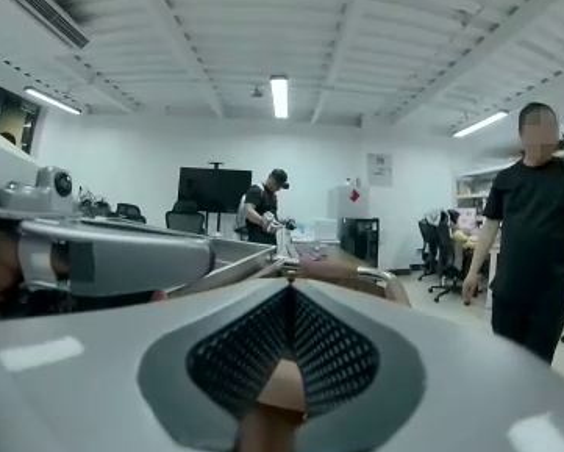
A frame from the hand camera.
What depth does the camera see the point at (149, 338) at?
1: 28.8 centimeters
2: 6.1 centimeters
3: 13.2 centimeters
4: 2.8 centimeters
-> 2
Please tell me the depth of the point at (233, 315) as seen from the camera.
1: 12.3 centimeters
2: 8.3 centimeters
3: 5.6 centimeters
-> 2
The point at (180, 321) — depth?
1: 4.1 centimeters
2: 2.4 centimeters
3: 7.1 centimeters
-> 3
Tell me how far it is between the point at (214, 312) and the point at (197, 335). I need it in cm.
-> 1.4 centimeters.
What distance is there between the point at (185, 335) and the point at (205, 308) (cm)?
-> 1.5 centimeters.
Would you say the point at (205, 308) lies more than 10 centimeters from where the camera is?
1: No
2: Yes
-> 1
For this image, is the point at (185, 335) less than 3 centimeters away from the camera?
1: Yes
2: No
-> 2
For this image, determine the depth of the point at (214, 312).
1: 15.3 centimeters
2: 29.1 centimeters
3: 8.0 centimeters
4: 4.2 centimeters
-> 3
